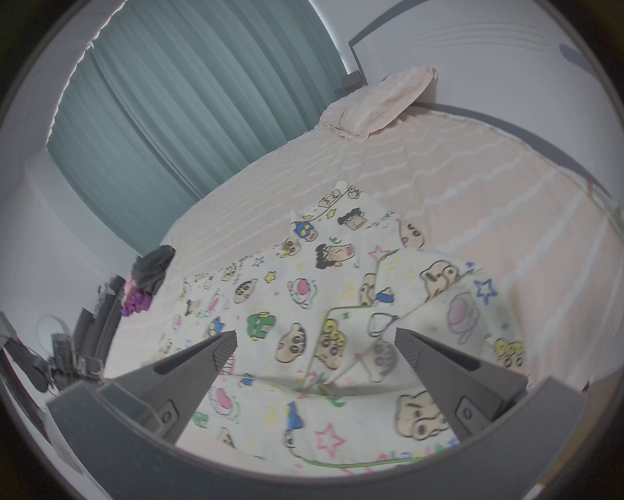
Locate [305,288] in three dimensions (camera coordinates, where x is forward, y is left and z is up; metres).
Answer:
(0.228, 0.008, -0.053)

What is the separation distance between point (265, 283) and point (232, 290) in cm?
7.6

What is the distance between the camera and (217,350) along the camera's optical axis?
0.067 metres

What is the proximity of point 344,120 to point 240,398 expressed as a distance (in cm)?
82.1

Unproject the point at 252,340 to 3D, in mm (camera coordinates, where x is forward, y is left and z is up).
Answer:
(209, 82, -124)

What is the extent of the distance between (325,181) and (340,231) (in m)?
0.204

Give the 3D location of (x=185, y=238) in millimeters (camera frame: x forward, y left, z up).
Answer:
(750, 663, 64)

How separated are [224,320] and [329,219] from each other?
258 mm

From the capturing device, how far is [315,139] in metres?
0.735

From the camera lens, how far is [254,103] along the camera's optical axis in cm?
102.5

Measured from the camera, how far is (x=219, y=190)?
3.411 ft

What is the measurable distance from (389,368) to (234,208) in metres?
0.670

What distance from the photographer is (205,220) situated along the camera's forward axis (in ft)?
2.442

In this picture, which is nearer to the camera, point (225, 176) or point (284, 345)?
point (284, 345)

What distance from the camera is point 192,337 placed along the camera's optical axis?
0.276 meters

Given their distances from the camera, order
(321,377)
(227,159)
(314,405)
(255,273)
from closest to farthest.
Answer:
(314,405)
(321,377)
(255,273)
(227,159)

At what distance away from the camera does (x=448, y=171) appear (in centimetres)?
23.8

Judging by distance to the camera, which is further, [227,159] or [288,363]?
[227,159]

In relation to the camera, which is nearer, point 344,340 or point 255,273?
point 344,340

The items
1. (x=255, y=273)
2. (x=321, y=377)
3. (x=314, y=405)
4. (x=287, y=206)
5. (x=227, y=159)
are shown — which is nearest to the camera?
(x=314, y=405)

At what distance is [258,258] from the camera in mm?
321

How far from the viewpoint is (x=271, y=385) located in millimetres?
145

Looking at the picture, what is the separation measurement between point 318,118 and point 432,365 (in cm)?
165.6
